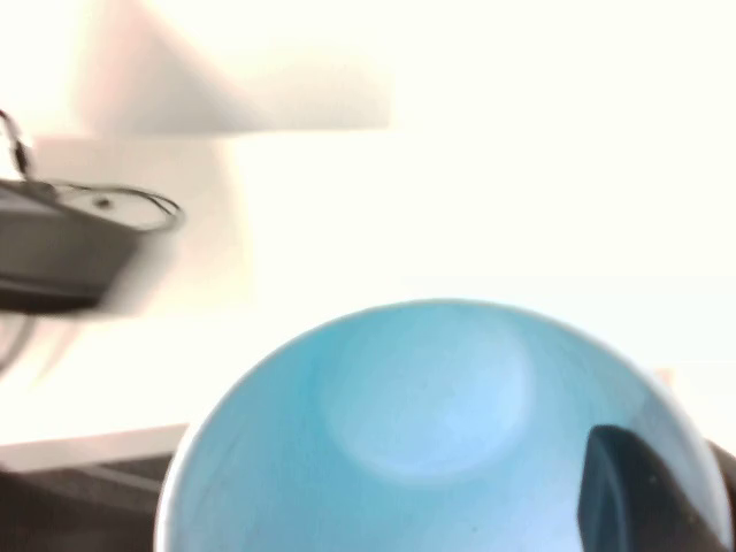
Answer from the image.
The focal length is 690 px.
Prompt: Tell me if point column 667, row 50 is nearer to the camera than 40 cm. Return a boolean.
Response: False

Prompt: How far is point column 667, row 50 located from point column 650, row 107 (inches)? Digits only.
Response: 2.6

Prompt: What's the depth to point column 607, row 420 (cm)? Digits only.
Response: 14.2

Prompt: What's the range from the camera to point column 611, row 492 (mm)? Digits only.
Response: 96

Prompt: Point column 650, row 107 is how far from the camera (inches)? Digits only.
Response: 32.1

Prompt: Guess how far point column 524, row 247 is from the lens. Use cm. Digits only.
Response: 67.3

